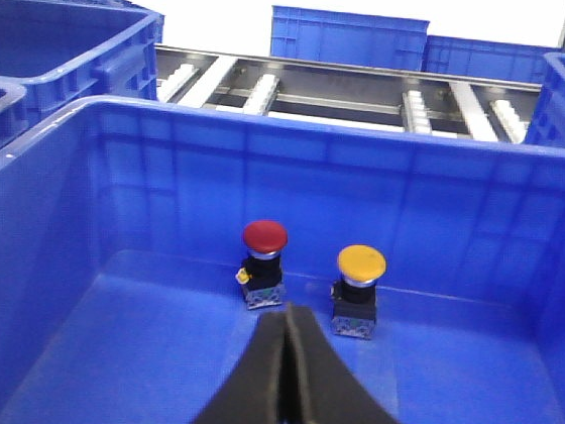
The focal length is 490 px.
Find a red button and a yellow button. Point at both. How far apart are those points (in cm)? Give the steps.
Red button: at (264, 236), depth ≈ 40.7 cm
Yellow button: at (361, 262), depth ≈ 38.8 cm
Gap in the image plane ≈ 7.9 cm
Depth gap = 40.7 − 38.8 = 1.9 cm
Distance = √(gap in the image plane² + depth gap²) = √(7.9² + 1.9²) = 8.1 cm
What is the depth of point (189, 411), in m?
0.35
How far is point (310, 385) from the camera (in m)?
0.08
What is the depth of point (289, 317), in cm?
10.7
